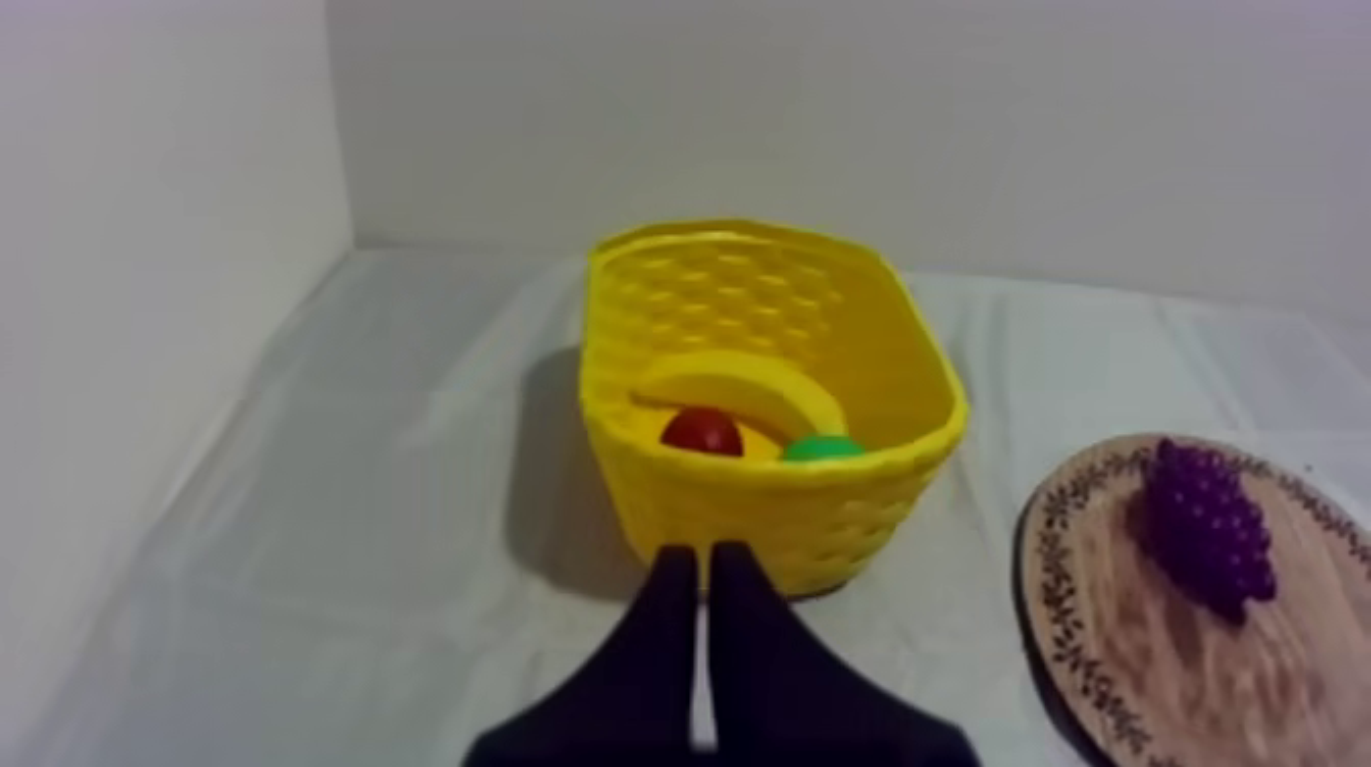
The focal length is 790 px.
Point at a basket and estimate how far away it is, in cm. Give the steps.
Position in the image: (755, 510)
Endpoints: (581, 394), (965, 423)
Size in the image = √((965 − 581)² + (423 − 394)²) = 385 px
Actual size ≈ 18.4 cm
Distance from the camera = focal length × actual size / size in the image = 790 × 18.4 / 385 = 37.8 cm
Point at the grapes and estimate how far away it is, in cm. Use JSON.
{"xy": [1204, 521], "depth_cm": 40.0}
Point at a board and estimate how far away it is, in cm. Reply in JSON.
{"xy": [1133, 661], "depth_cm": 35.9}
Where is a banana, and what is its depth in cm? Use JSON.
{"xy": [739, 384], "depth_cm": 51.5}
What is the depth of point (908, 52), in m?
0.59
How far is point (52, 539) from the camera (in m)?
0.34
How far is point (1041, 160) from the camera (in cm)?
63.3
